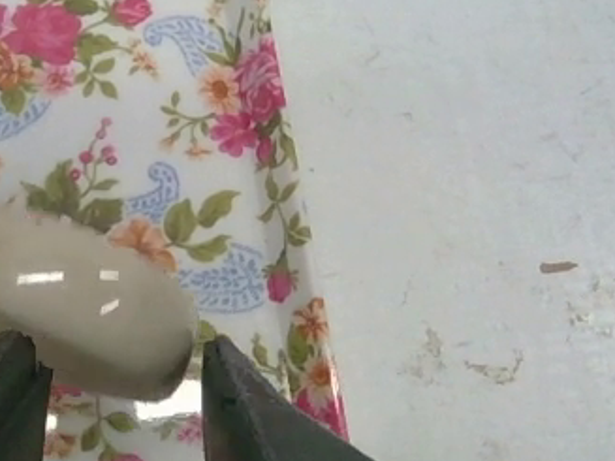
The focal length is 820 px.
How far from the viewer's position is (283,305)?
0.834 feet

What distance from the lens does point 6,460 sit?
10.6 centimetres

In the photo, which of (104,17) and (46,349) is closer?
(46,349)

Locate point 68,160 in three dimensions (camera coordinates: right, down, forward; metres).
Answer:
(-0.077, -0.023, 0.254)

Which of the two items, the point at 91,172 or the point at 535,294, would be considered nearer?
the point at 91,172

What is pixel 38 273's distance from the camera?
0.441ft

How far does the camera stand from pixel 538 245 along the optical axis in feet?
0.938

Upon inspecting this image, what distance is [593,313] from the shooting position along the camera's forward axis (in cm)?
28.3

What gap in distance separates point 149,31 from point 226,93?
1.35 inches

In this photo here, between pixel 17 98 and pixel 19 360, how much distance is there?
15.7 cm

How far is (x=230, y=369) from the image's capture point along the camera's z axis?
120 mm

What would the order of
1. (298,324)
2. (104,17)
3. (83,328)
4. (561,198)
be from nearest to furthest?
(83,328) → (298,324) → (104,17) → (561,198)

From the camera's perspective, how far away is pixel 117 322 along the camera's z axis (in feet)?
0.455

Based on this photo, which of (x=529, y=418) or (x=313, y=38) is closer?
(x=529, y=418)

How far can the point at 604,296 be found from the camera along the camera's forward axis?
0.939 ft

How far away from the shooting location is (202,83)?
27.3cm

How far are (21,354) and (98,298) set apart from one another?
1.8 centimetres

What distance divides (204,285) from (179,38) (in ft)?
0.283

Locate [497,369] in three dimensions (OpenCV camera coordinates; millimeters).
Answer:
(57, 44, 270)

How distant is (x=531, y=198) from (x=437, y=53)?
59mm

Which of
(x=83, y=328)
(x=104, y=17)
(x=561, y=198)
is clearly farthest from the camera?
(x=561, y=198)

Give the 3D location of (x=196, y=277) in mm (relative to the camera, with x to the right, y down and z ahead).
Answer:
(-35, 15, 253)

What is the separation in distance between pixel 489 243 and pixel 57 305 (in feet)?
0.586
